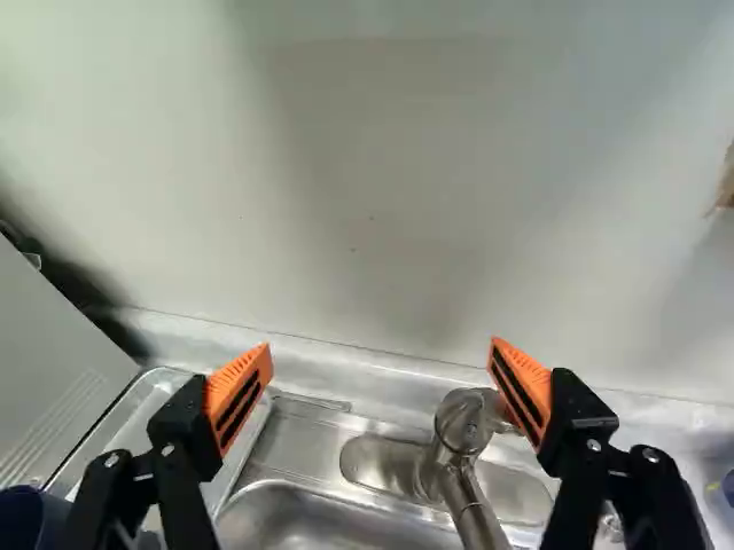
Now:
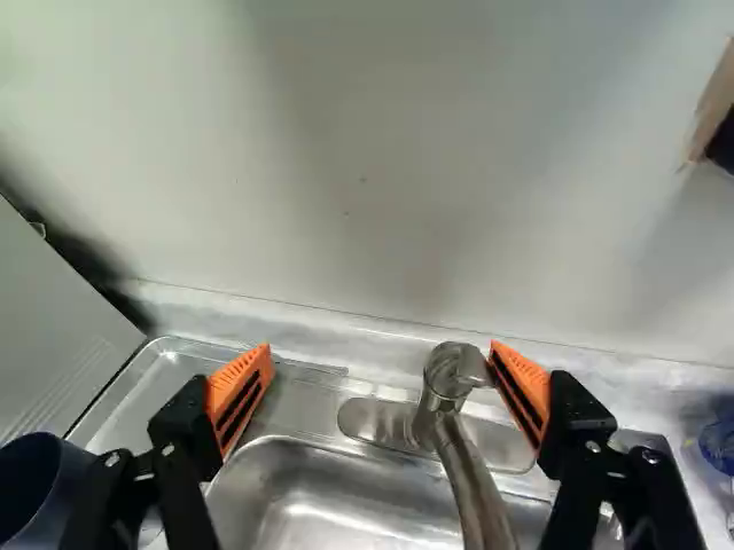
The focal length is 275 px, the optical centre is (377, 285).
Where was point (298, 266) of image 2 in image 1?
[302, 299]
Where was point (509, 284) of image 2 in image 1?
[523, 323]
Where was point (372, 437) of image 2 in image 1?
[376, 484]
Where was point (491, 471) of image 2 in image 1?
[502, 524]
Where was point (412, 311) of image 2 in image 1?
[419, 346]
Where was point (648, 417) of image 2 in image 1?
hidden
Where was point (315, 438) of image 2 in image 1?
[315, 483]
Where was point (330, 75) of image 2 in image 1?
[341, 115]
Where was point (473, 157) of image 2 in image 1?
[488, 198]
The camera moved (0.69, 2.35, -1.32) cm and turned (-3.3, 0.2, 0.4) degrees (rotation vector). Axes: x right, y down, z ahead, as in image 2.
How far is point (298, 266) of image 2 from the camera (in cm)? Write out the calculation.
In image 1: (302, 299)
Lens distortion: small
Without the rotation = (302, 299) rotated by (3.3, -0.2, -0.4) degrees = (301, 284)
Shift in y = 284 - 266 = 18 px
Pixels from centre = 284 - 285 = -1 px
Depth = (focal length * move down - pixels from centre * move ahead) / shift = (275 * 2.35 - (-1) * (-1.32)) / 18 = (646.25 - 1.32) / 18 = 644.93 / 18 = 35.8 cm
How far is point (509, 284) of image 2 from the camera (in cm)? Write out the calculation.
In image 1: (523, 323)
Lens distortion: small
Without the rotation = (523, 323) rotated by (3.3, -0.2, -0.4) degrees = (521, 306)
Shift in y = 306 - 284 = 22 px
Pixels from centre = 306 - 285 = 21 px
Depth = (focal length * move down - pixels from centre * move ahead) / shift = (275 * 2.35 - 21 * (-1.32)) / 22 = (646.25 - (-27.72)) / 22 = 673.97 / 22 = 30.6 cm
